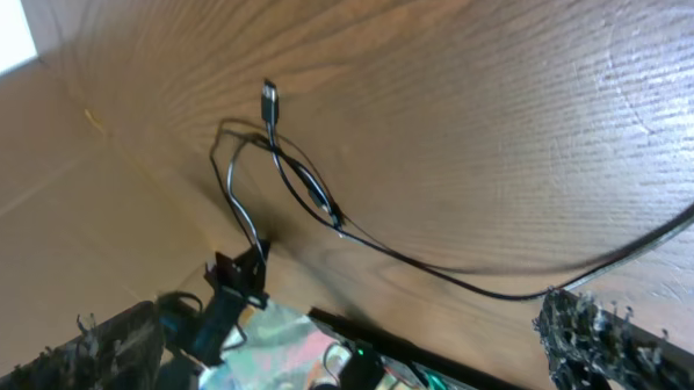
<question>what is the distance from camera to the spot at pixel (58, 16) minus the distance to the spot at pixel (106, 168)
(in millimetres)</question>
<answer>About -365 millimeters</answer>
